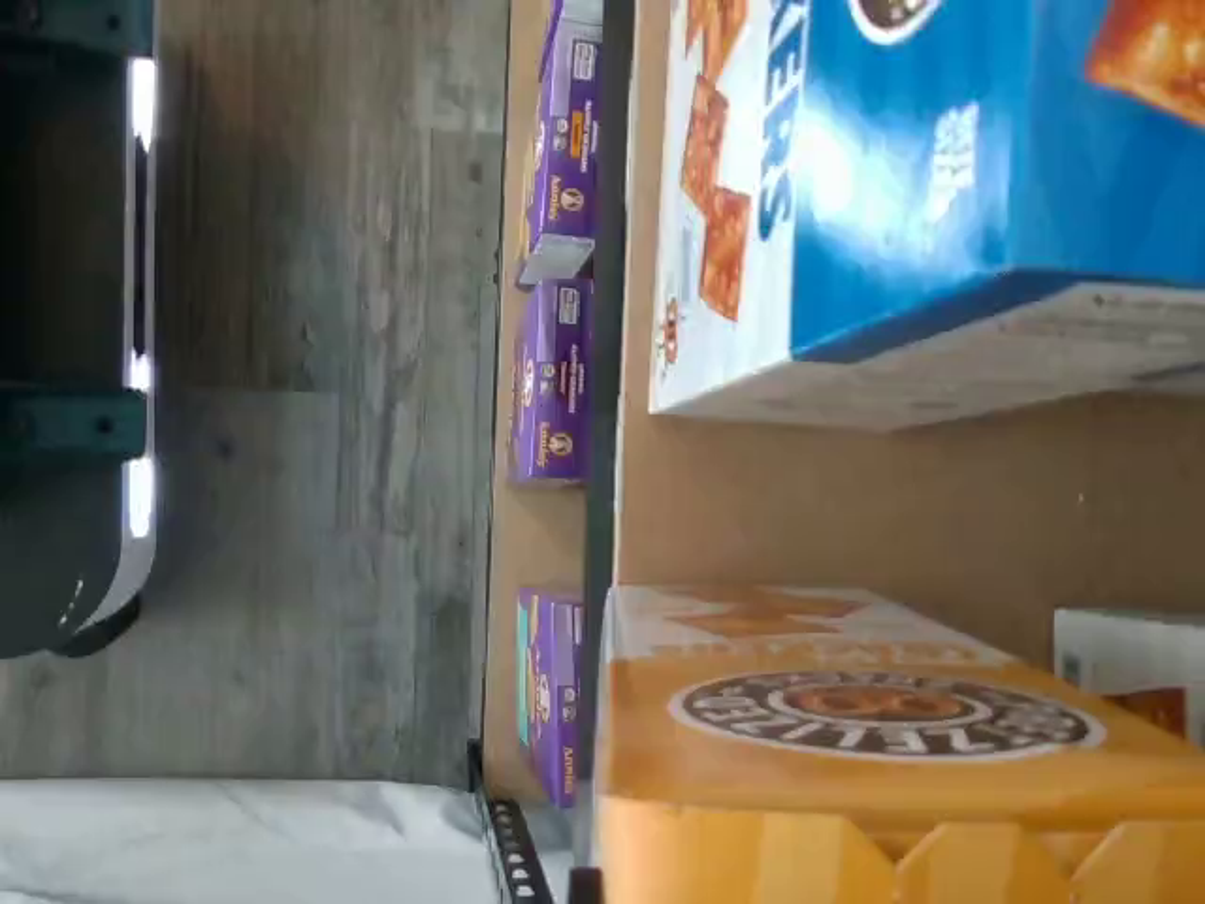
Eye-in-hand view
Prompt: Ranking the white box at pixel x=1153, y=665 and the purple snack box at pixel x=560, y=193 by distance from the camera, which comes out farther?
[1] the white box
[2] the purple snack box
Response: 2

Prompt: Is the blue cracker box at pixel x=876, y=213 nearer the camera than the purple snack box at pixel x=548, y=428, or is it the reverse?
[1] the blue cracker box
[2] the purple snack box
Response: 1

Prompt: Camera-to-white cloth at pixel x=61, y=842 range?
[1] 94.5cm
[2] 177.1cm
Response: 1

